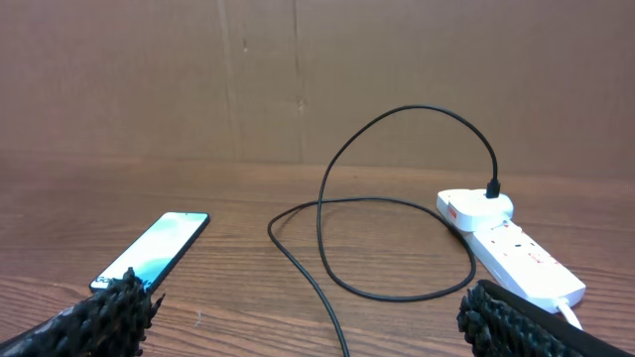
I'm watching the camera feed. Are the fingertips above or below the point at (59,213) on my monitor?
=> below
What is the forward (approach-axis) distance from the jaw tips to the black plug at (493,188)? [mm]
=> about 267 millimetres
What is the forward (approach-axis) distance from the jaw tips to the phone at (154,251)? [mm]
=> about 255 millimetres
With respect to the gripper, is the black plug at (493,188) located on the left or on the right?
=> right
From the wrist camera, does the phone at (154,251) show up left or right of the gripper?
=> left
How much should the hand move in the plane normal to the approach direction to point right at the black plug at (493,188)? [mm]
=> 209 millimetres right and 98 millimetres down
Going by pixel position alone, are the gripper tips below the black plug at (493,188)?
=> yes
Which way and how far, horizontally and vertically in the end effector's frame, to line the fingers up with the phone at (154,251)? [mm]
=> 203 millimetres left and 181 millimetres down
